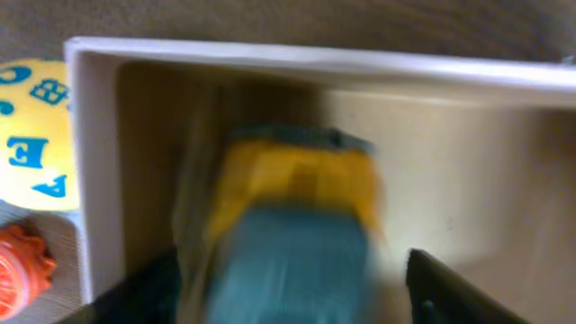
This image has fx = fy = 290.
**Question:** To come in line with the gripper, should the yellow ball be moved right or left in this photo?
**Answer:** Right.

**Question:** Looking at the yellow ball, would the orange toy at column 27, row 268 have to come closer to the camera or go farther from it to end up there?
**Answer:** Closer.

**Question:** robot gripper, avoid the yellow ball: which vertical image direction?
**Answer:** Down.

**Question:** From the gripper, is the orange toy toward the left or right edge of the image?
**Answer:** Left.

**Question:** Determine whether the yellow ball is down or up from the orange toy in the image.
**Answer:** Up.

